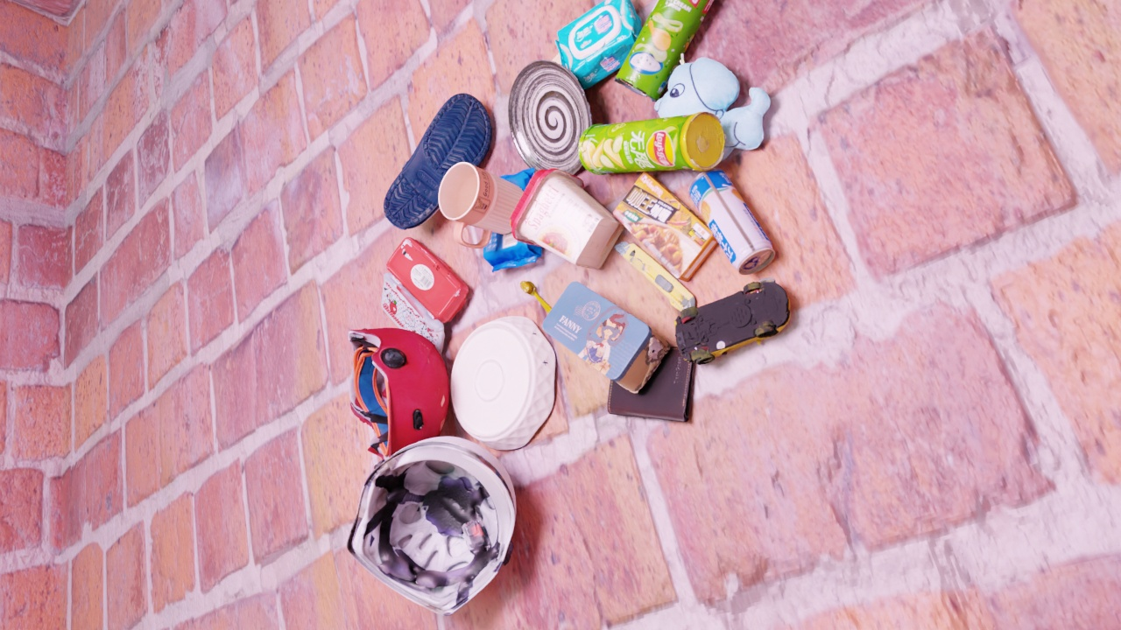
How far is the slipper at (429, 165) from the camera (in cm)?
136.0
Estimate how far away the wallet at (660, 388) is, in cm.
105.5
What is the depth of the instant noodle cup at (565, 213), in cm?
113.7
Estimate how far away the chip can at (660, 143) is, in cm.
106.4
